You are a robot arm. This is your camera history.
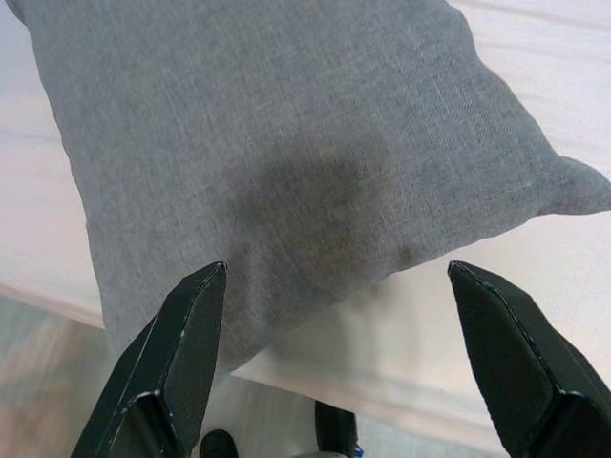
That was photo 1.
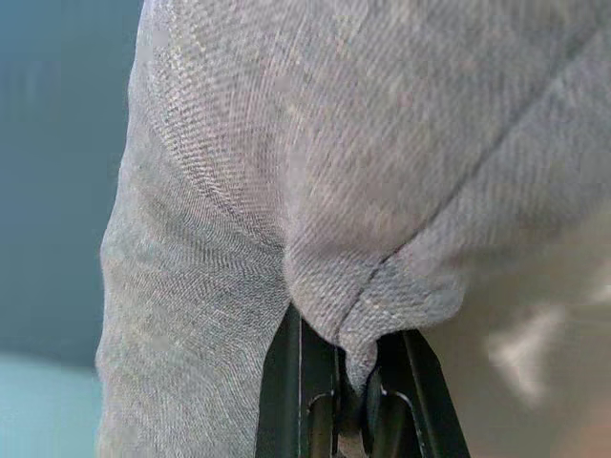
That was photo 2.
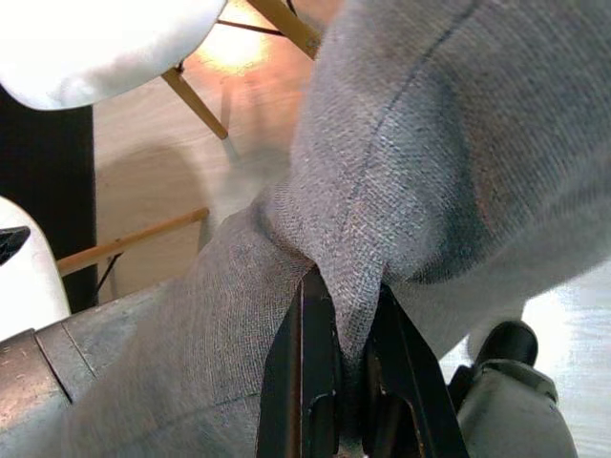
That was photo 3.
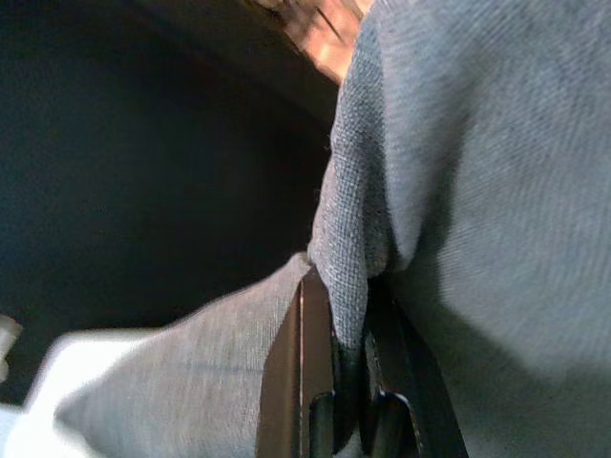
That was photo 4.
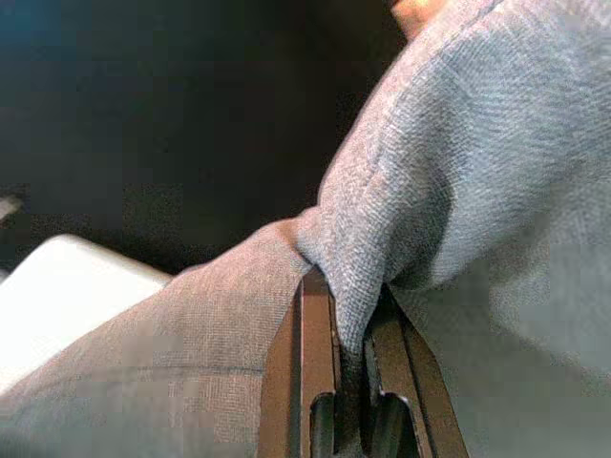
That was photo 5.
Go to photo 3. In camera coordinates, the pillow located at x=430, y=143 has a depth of 6.2 cm.
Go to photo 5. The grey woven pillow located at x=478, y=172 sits 7.3 cm from the camera.
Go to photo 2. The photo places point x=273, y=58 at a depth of 6.1 cm.
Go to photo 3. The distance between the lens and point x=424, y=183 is 6.4 cm.
